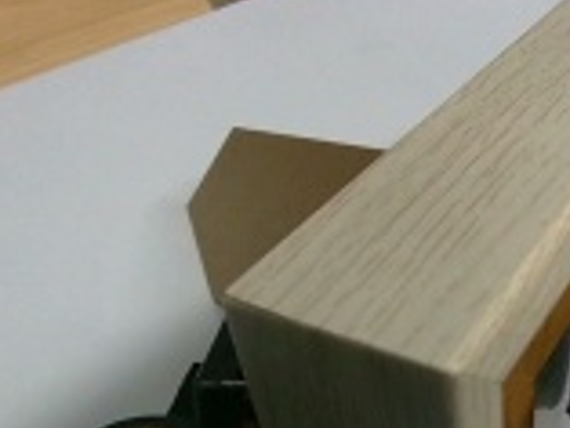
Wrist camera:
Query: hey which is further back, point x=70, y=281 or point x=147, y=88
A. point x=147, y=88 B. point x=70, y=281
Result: A
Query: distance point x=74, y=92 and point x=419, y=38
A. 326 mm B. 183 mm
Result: B
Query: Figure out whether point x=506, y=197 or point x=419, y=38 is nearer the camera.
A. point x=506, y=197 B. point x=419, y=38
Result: A
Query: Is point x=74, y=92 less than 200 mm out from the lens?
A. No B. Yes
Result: A
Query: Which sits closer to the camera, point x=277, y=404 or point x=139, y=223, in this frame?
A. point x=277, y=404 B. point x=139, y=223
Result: A
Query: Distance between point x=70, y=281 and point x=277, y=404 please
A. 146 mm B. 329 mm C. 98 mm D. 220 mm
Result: D
